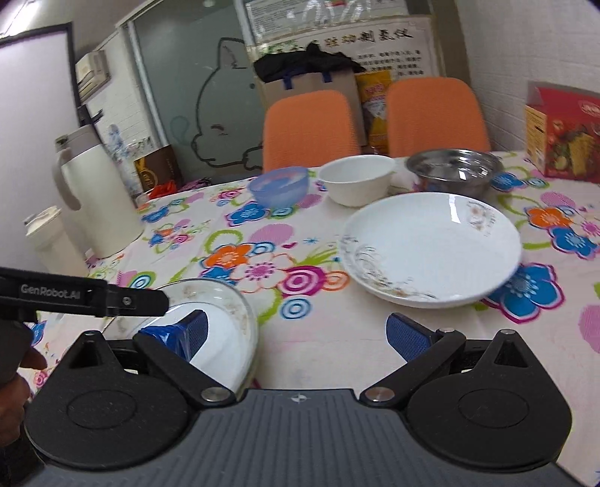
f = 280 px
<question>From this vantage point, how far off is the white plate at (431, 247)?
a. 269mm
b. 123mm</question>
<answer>a</answer>
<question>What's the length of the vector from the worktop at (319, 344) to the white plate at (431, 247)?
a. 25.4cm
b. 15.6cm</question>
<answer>b</answer>
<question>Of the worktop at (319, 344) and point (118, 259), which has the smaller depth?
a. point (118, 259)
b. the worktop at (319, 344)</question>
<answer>b</answer>
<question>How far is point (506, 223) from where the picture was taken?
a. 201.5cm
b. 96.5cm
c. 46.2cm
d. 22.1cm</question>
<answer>d</answer>
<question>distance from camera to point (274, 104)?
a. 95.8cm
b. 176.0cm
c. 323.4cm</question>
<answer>a</answer>
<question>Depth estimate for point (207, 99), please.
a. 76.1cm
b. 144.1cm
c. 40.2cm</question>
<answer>b</answer>
